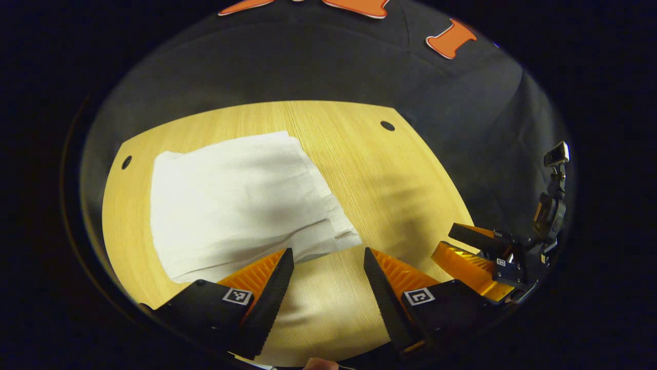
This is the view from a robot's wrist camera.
| distant one of the spot at pixel column 234, row 285, the spot at pixel column 385, row 272 | the spot at pixel column 385, row 272 |
| lens-to-spot at pixel column 399, row 283 distance | 84 mm |
| camera distance the spot at pixel column 464, row 205 minus the spot at pixel column 383, row 300 | 346 mm |
